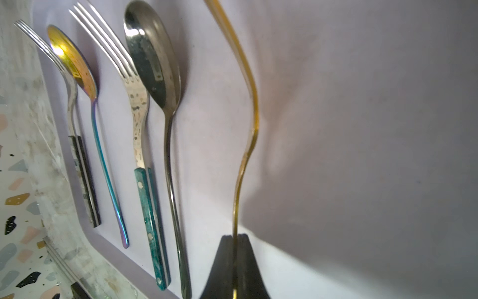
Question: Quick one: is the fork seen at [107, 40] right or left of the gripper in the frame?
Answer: Left

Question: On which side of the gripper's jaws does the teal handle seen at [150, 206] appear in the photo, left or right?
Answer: Left

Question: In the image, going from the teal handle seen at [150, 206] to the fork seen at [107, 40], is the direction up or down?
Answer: Up

